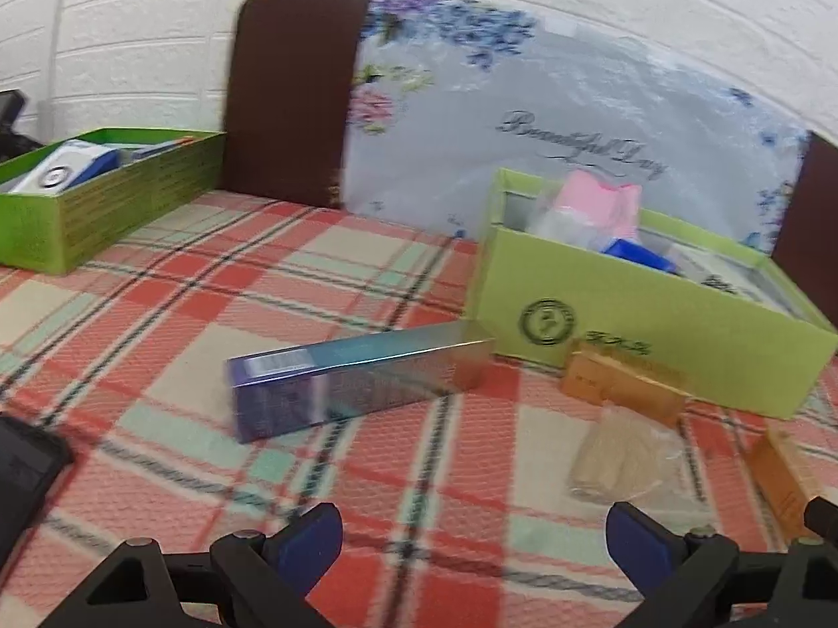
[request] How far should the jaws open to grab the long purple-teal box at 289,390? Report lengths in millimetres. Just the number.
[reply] 39
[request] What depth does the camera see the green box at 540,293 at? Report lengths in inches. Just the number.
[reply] 11.5
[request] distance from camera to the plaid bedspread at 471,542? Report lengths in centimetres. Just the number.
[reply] 20.3
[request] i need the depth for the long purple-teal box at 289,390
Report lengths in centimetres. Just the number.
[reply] 21.4
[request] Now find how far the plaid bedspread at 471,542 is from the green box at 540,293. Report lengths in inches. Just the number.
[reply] 6.2
